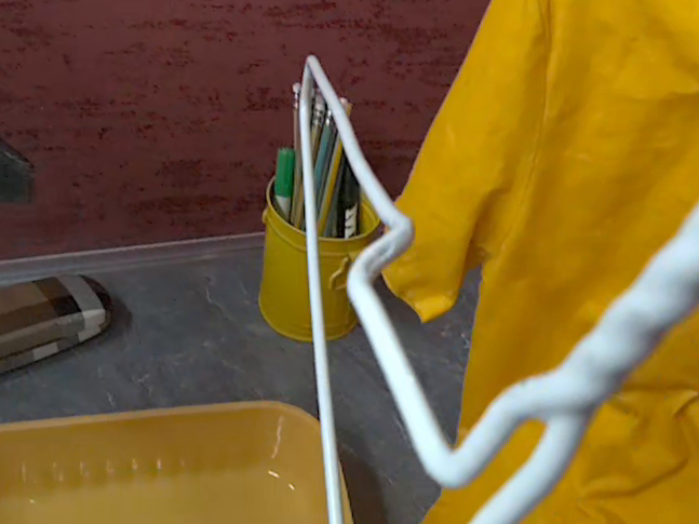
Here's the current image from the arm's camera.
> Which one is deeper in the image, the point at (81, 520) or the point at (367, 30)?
The point at (367, 30)
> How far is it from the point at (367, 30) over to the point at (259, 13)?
0.104 m
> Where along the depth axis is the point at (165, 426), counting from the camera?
0.525 m
